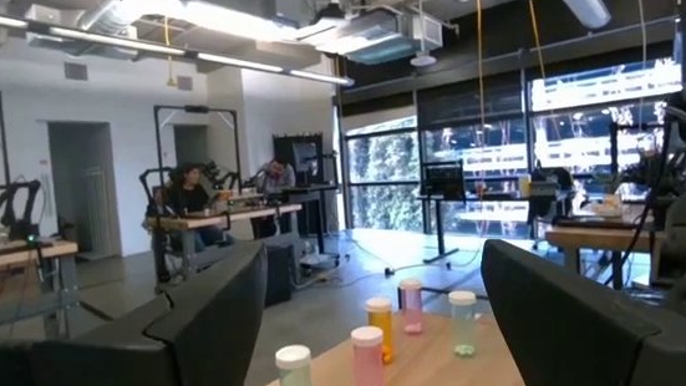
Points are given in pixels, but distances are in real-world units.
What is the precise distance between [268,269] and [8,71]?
385.7 centimetres

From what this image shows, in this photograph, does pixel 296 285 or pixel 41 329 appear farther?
pixel 296 285

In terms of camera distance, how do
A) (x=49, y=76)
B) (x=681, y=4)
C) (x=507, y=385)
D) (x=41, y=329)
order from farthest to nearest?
(x=49, y=76) > (x=681, y=4) > (x=41, y=329) > (x=507, y=385)

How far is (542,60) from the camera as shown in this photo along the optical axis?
4109 mm

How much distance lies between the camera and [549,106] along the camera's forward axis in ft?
13.40

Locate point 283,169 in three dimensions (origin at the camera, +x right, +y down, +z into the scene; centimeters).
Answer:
(-60.9, -23.4, 408.7)

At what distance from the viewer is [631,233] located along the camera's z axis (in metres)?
1.70

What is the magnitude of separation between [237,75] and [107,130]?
1755 mm

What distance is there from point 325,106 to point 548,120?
275.6 centimetres

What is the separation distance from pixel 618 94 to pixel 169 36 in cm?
462.5

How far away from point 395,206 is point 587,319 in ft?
16.81

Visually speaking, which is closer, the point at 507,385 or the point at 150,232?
the point at 507,385

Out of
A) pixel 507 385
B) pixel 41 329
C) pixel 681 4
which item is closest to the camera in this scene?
pixel 507 385

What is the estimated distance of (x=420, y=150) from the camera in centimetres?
494.6

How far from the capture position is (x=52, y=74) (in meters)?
4.60

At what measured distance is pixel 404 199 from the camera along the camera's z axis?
508.4 centimetres

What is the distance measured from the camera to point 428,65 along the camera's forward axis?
483.2 centimetres

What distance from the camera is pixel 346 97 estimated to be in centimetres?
548.9

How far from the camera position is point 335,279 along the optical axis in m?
3.96

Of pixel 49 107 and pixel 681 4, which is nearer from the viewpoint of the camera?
pixel 681 4

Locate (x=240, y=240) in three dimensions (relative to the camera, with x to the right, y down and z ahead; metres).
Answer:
(-0.950, 0.444, 3.732)

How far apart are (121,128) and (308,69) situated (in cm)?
246.9

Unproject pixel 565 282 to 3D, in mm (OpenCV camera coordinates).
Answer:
(43, 17, 78)
